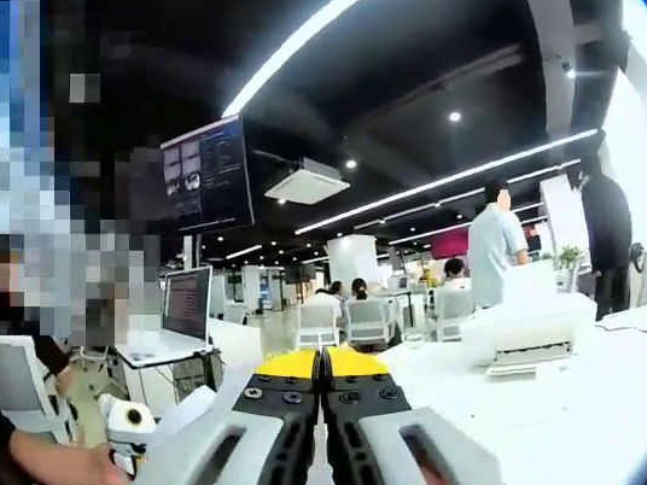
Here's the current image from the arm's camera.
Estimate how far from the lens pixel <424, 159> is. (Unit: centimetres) approximately 359 cm
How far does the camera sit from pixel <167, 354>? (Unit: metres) approximately 0.55 m
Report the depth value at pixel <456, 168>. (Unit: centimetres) approximately 382 cm
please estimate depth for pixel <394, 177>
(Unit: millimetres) approximately 4105 mm
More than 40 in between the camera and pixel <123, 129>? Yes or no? yes
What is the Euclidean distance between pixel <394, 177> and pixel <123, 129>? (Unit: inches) approximately 163 in
